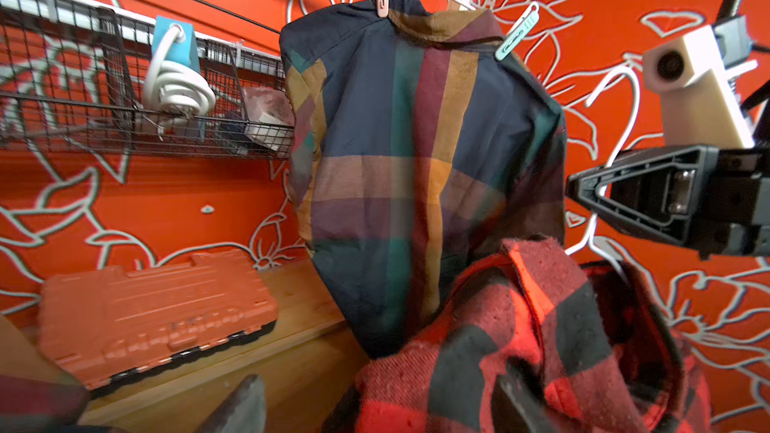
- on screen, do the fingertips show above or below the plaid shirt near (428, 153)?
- Below
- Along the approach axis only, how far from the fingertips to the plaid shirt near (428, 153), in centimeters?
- 29.4 cm
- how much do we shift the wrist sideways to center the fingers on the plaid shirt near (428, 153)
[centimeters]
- Right by 6.0 cm
